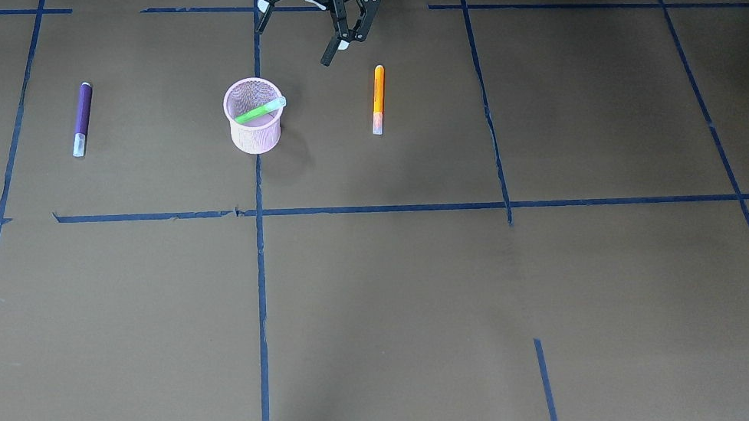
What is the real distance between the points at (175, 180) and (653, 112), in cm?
84.4
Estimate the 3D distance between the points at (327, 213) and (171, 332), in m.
0.292
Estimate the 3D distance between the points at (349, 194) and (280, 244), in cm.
13.8
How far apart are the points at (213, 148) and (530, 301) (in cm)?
54.6
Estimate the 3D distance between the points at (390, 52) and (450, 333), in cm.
49.3
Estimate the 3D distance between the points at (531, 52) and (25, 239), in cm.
92.3
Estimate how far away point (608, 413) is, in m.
0.737
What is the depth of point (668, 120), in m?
0.932
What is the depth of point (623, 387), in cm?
75.2
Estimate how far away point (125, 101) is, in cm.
90.3
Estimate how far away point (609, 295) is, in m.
0.808
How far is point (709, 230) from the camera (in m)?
0.855
